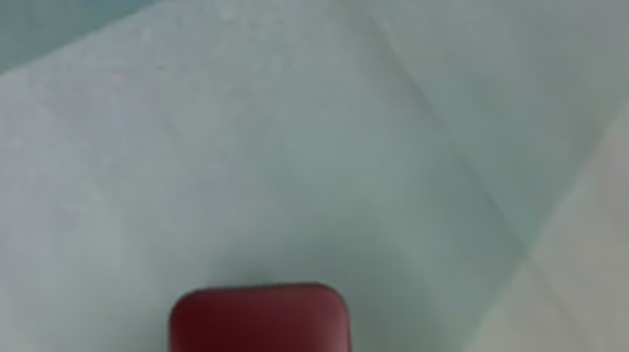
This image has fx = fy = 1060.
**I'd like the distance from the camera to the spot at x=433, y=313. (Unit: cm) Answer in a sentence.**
I'd estimate 30.3 centimeters.

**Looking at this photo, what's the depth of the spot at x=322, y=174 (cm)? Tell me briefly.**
Around 30.1 centimeters.

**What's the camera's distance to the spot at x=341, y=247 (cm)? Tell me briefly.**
30.2 centimeters from the camera.

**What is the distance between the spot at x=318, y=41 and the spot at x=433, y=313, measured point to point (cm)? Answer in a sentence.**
They're about 8.3 centimeters apart.

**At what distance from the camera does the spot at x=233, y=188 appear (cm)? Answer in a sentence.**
I'd say 29.9 centimeters.

